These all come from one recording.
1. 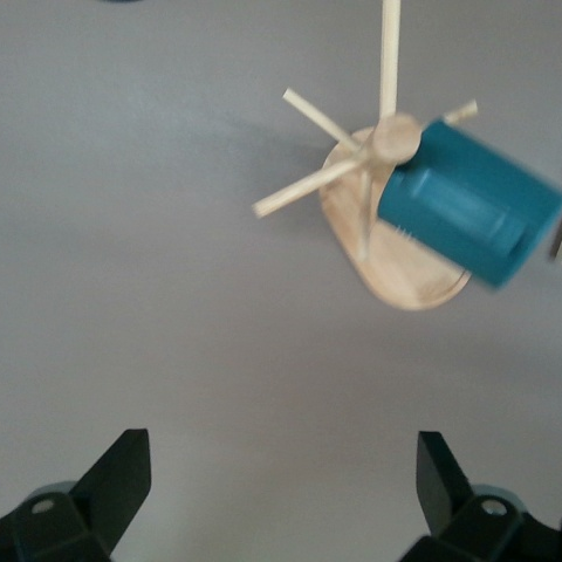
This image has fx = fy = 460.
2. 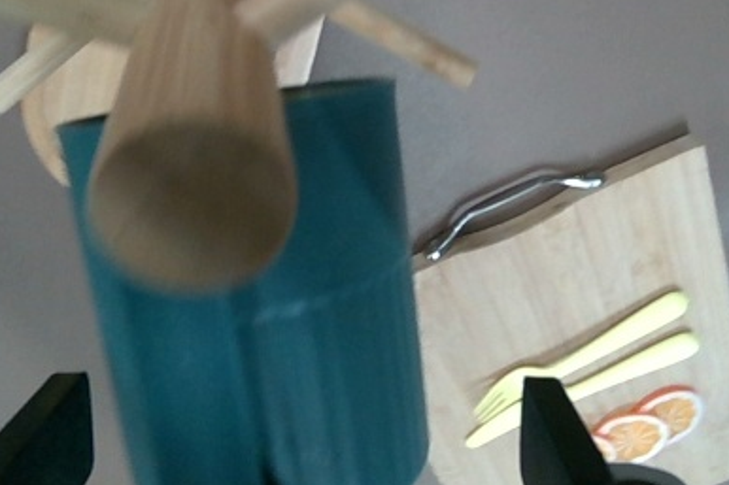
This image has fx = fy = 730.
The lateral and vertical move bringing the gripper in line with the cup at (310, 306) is 0.3 cm right and 3.8 cm up.
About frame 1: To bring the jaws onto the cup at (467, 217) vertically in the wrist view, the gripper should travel 9.3 cm up.
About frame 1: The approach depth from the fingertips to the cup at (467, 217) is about 10.5 cm.
